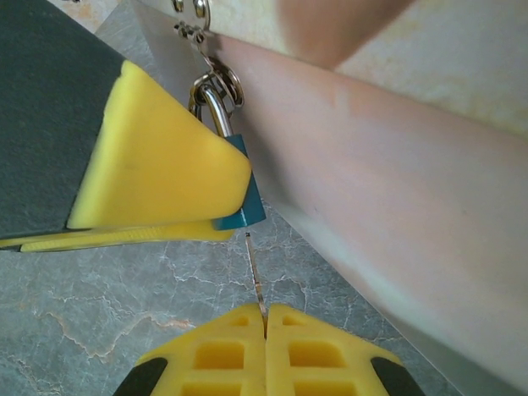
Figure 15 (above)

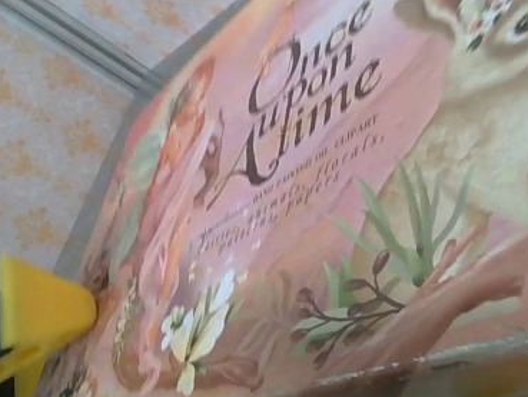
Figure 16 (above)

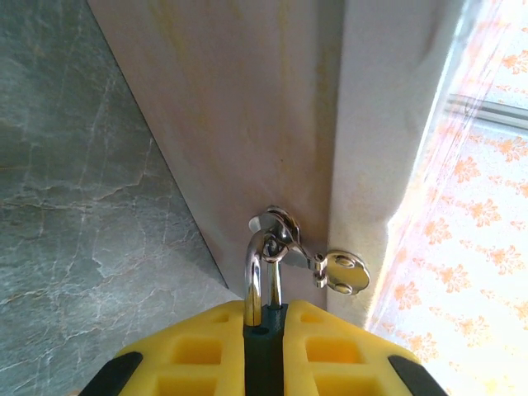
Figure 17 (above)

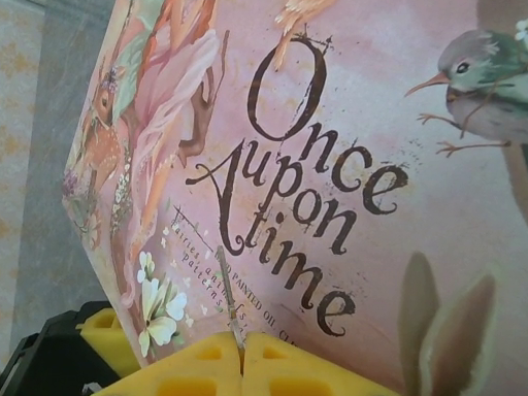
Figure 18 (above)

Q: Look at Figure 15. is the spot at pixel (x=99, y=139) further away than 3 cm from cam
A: yes
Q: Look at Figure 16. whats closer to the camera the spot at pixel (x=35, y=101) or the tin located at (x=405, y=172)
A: For the spot at pixel (x=35, y=101) versus the tin located at (x=405, y=172), closer to the camera is the tin located at (x=405, y=172).
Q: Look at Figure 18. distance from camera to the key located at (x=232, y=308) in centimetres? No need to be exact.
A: The distance from the camera to the key located at (x=232, y=308) comes out to 11 cm.
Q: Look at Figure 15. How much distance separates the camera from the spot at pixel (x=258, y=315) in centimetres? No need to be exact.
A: From the lens, the spot at pixel (x=258, y=315) is about 9 cm away.
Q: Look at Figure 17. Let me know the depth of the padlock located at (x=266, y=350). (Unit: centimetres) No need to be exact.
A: The estimated depth of the padlock located at (x=266, y=350) from the camera is 7 cm.
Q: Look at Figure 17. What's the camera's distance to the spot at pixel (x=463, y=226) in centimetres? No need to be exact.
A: The depth of the spot at pixel (x=463, y=226) is 64 cm.
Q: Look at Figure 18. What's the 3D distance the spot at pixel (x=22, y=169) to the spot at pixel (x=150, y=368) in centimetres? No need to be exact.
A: A straight line from the spot at pixel (x=22, y=169) to the spot at pixel (x=150, y=368) would be 72 cm long.
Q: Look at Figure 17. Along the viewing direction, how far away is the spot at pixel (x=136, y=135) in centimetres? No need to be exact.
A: In camera coordinates, the spot at pixel (x=136, y=135) has a depth of 11 cm.
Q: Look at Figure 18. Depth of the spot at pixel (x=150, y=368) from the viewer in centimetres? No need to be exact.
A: The z-distance from the camera to the spot at pixel (x=150, y=368) is 7 cm.
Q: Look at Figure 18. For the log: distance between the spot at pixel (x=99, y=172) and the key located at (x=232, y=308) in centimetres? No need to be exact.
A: A string stretched from the spot at pixel (x=99, y=172) to the key located at (x=232, y=308) would measure 11 cm.
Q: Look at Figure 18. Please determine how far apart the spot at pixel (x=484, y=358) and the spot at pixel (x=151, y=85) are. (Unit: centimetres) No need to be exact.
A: The straight-line distance between the spot at pixel (x=484, y=358) and the spot at pixel (x=151, y=85) is 14 cm.
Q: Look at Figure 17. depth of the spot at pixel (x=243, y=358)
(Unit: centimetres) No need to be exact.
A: The range from the camera to the spot at pixel (x=243, y=358) is 6 cm.
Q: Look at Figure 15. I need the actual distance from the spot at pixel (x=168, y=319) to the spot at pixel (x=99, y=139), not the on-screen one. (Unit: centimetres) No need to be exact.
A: The estimated distance from the spot at pixel (x=99, y=139) to the spot at pixel (x=168, y=319) is 19 cm.
